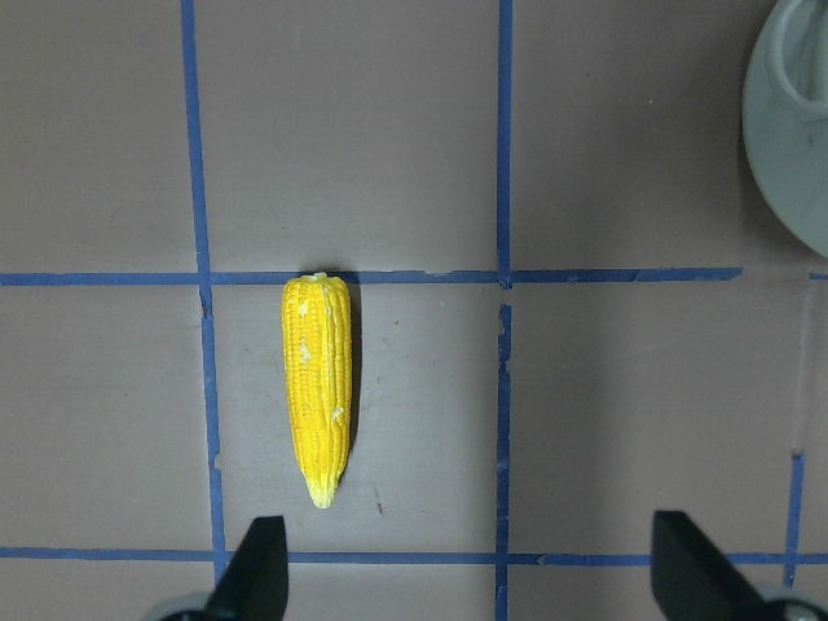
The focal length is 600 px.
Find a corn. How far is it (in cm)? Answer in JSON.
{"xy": [315, 300], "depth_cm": 43.3}
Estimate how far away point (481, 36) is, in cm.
44.6
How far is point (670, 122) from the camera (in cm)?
45.1
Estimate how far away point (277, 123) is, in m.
0.461
